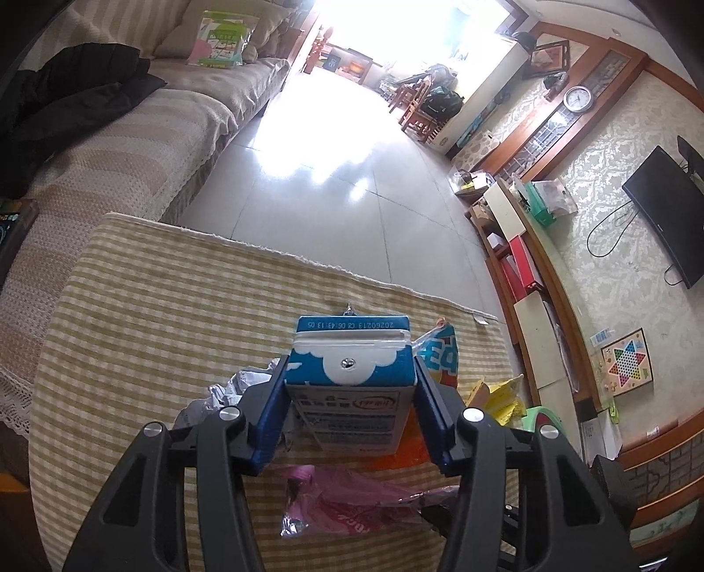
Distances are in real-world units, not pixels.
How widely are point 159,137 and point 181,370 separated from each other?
17.46 inches

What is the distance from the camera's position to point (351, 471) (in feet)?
0.582

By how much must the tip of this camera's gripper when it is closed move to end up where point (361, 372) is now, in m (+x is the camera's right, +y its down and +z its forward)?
(0.004, -0.006, -0.032)

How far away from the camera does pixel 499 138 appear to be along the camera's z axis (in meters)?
2.003

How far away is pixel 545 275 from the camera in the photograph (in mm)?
1144

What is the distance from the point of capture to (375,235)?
3.729 feet

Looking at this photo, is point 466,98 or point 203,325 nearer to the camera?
point 203,325

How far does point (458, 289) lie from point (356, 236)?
1.857 feet

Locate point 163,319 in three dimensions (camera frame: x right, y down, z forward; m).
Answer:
(-0.143, 0.017, 0.169)

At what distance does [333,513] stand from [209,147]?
0.634 metres

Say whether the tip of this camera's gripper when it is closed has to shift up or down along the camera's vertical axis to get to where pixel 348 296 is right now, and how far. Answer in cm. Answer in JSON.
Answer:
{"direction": "up", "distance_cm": 3.5}

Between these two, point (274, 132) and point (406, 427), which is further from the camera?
point (274, 132)

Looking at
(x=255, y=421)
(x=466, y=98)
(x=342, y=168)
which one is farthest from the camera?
(x=466, y=98)

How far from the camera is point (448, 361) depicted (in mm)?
172

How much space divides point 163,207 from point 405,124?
8.908 feet

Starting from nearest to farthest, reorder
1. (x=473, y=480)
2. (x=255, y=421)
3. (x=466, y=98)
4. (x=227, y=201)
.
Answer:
(x=473, y=480) → (x=255, y=421) → (x=227, y=201) → (x=466, y=98)

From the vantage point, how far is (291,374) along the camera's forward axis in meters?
0.101

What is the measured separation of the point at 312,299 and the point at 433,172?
2.205m

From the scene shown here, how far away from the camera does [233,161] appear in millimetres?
974

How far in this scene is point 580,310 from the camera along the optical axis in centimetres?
103.5

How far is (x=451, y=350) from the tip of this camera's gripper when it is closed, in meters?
0.079

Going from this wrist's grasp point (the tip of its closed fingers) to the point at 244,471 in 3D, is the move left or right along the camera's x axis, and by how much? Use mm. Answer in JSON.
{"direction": "left", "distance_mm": 31}

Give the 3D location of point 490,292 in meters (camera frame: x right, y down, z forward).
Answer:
(0.784, -0.023, 1.400)

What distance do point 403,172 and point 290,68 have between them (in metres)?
1.026

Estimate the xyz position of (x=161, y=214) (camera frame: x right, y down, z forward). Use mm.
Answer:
(-322, -140, 361)

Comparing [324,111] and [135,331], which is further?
[324,111]

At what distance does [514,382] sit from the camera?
10.70 inches
